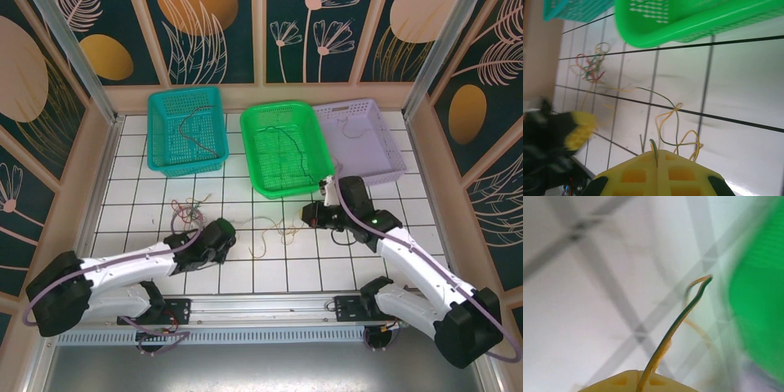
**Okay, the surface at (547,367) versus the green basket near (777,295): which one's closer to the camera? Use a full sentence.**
Between the green basket near (777,295) and the surface at (547,367), the nearer to the camera turns out to be the surface at (547,367).

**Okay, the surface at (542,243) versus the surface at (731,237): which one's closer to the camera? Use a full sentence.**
Between the surface at (731,237) and the surface at (542,243), the nearer to the camera turns out to be the surface at (542,243).

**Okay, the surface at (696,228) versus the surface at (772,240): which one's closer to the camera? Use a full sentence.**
Between the surface at (772,240) and the surface at (696,228), the nearer to the camera turns out to be the surface at (696,228).

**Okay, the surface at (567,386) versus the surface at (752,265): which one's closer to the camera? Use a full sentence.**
Between the surface at (752,265) and the surface at (567,386), the nearer to the camera turns out to be the surface at (567,386).

